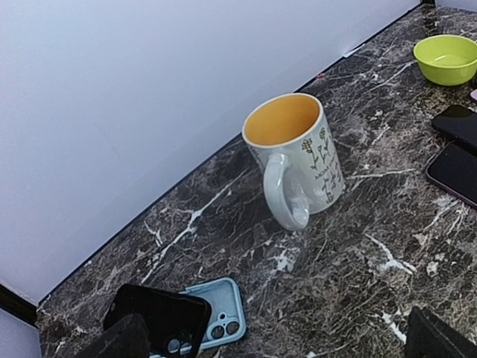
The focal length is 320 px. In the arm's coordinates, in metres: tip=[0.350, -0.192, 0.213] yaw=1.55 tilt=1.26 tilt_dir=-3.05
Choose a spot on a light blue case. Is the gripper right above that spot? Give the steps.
Light blue case: at (220, 292)
Going straight down, the gripper lands: below the picture
Gap right in the picture ≈ -0.131 m
Gap up in the picture ≈ 0.119 m
Picture right, in the arm's axes = (cos(yaw), sin(yaw)) = (cos(1.55), sin(1.55)) = (0.021, 1.000)
Picture up, in the arm's axes = (-sin(yaw), cos(yaw)) = (-1.000, 0.021)
Move = gap right · picture right + gap up · picture up = -0.131 · (0.021, 1.000) + 0.119 · (-1.000, 0.021) = (-0.122, -0.129) m
Goal = tip + move = (0.350, -0.192) + (-0.122, -0.129) = (0.228, -0.321) m
Distance to move = √((-0.122)² + (-0.129)²) = 0.178 m
Lined up (within 0.02 m)? 0.178 ≥ 0.02, so no
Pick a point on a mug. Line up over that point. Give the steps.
Mug: at (289, 117)
Going straight down, the gripper lands: below the picture
Gap right in the picture ≈ -0.015 m
Gap up in the picture ≈ 0.270 m
Picture right, in the arm's axes = (cos(yaw), sin(yaw)) = (cos(1.55), sin(1.55)) = (0.021, 1.000)
Picture up, in the arm's axes = (-sin(yaw), cos(yaw)) = (-1.000, 0.021)
Move = gap right · picture right + gap up · picture up = -0.015 · (0.021, 1.000) + 0.270 · (-1.000, 0.021) = (-0.270, -0.009) m
Goal = tip + move = (0.350, -0.192) + (-0.270, -0.009) = (0.080, -0.201) m
Distance to move = √((-0.270)² + (-0.009)²) = 0.270 m
Lined up before moving (within 0.02 m)? 0.270 ≥ 0.02, so no
